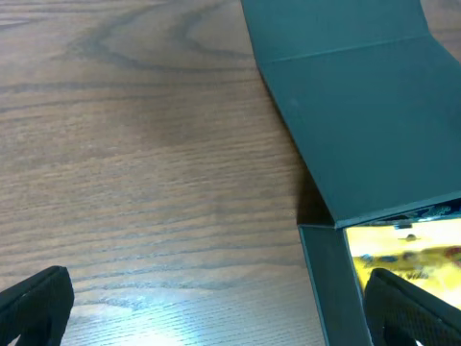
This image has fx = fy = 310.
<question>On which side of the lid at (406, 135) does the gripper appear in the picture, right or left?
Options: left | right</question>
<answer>left</answer>
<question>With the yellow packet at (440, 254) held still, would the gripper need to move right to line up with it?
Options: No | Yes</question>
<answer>Yes</answer>
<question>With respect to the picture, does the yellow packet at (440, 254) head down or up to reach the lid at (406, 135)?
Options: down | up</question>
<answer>up</answer>
